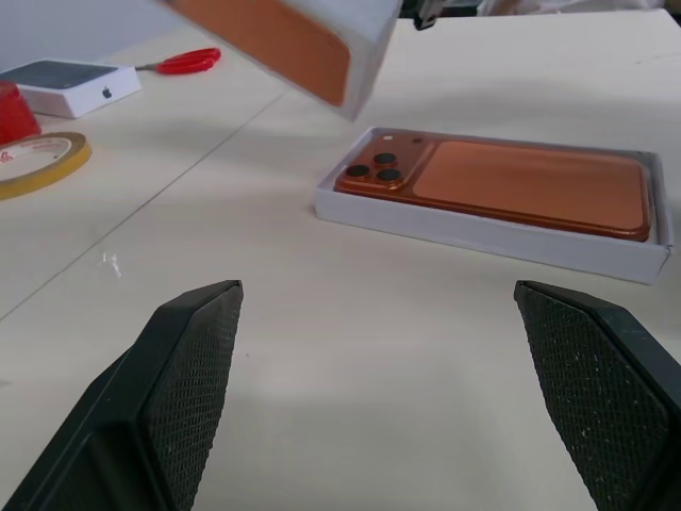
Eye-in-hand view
Q1. What's the depth of the box @ [483, 231] in this frame?
1) 20.8 centimeters
2) 37.2 centimeters
A1. 1) 20.8 centimeters

Q2. What's the depth of the point at [87, 233] in this frame?
1) 55.1 centimeters
2) 26.7 centimeters
3) 113.5 centimeters
A2. 2) 26.7 centimeters

Q3. What's the depth of the point at [56, 303] in this frame?
1) 78.8 centimeters
2) 51.2 centimeters
3) 21.6 centimeters
4) 33.3 centimeters
A3. 3) 21.6 centimeters

Q4. What's the depth of the point at [61, 136] in this frame?
1) 25.1 centimeters
2) 38.5 centimeters
3) 58.8 centimeters
4) 16.4 centimeters
A4. 2) 38.5 centimeters

Q5. What's the depth of the point at [642, 351] in this frame?
1) 13.9 centimeters
2) 6.5 centimeters
A5. 2) 6.5 centimeters

Q6. What's the depth of the point at [518, 221] in this frame?
1) 6.8 centimeters
2) 14.1 centimeters
3) 9.8 centimeters
4) 20.3 centimeters
A6. 4) 20.3 centimeters

Q7. Let me know the depth of the point at [605, 261].
1) 18.7 centimeters
2) 62.5 centimeters
3) 34.2 centimeters
4) 114.2 centimeters
A7. 1) 18.7 centimeters

Q8. Give me the range from the camera to the point at [553, 386].
1) 8.6 centimeters
2) 12.7 centimeters
A8. 1) 8.6 centimeters

